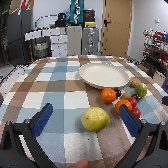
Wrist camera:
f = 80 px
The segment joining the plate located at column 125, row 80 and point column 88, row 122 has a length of 25.6 cm.
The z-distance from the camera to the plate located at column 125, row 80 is 31.2 cm.
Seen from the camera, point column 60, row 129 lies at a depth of 16.2 cm.
